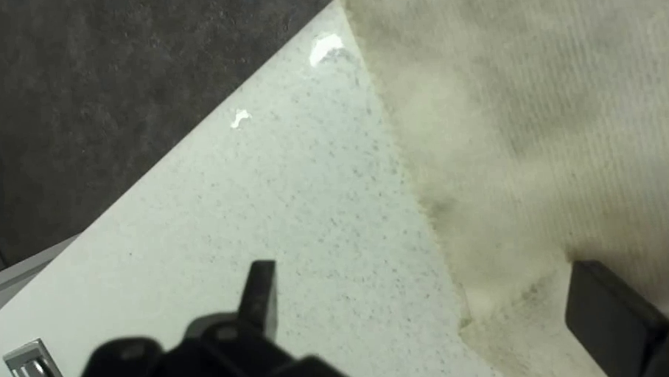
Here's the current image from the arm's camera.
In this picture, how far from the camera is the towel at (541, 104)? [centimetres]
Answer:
Approx. 17.2 cm.
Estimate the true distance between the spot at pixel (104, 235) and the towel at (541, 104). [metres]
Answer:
Approx. 0.386 m.
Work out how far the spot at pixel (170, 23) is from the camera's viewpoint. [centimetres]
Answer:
Approx. 172.4 cm.
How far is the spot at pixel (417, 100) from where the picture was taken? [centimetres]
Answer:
Approx. 20.0 cm.
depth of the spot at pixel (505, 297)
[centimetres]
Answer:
Approx. 20.7 cm.
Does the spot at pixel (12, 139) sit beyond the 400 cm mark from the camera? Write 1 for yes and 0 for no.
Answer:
0
